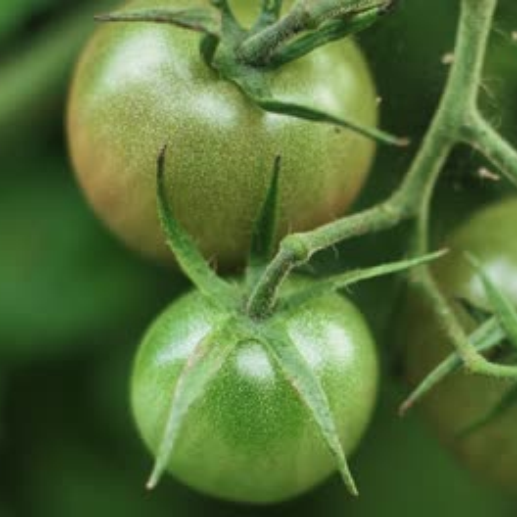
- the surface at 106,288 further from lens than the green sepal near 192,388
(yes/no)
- yes
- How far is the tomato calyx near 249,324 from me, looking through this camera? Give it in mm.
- The camera is 285 mm from the tomato calyx near 249,324.
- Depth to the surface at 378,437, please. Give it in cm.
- About 39.8 cm.
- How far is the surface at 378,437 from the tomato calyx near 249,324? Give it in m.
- Somewhere around 0.117 m.
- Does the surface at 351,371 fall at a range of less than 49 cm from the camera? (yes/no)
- yes
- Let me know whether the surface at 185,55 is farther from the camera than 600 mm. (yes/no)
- no
